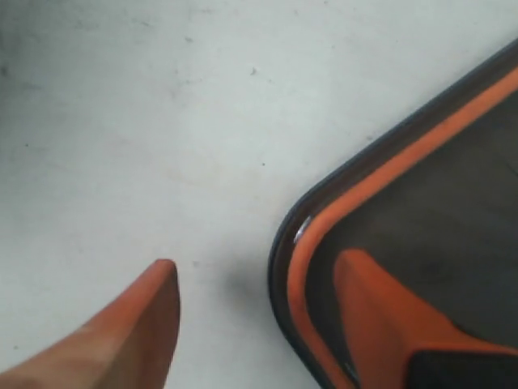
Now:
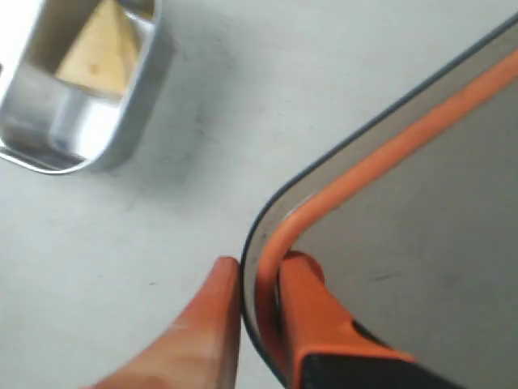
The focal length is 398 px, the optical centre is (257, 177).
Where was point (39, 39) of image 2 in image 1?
out of view
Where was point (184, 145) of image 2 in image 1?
out of view
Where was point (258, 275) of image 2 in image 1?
moved
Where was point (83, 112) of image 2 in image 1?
out of view
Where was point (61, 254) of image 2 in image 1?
out of view
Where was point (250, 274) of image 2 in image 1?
moved
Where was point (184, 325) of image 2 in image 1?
on the gripper
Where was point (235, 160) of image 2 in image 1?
[96, 135]
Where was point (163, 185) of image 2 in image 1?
out of view
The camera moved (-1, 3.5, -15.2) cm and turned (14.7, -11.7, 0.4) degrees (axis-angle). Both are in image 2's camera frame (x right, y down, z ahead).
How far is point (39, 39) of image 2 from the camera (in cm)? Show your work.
Match in image 1: out of view, so can't triangulate
Estimated depth ≈ 27.6 cm
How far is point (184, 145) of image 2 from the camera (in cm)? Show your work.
Match in image 1: out of view, so can't triangulate
Estimated depth ≈ 30.3 cm
